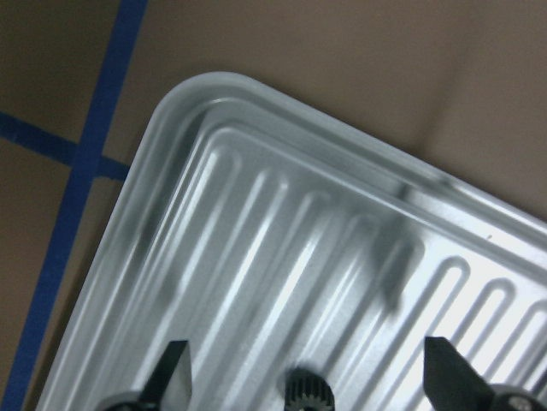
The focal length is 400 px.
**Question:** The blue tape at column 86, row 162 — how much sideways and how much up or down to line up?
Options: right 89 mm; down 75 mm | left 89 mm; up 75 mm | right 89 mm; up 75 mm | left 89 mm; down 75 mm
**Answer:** left 89 mm; up 75 mm

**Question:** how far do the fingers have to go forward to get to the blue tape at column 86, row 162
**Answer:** 9 mm.

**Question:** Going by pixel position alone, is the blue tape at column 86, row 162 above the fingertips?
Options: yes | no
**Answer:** yes

